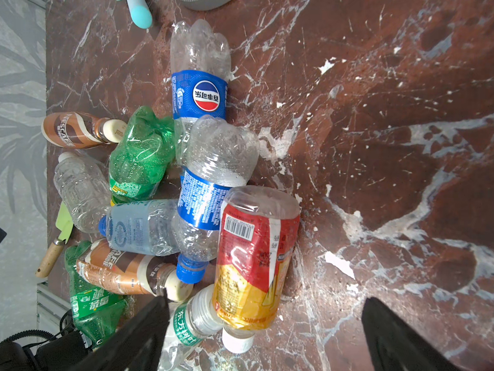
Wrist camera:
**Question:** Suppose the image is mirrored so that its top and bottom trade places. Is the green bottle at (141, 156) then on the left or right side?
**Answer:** Left

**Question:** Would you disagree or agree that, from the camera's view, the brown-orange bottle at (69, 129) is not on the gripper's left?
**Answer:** Disagree

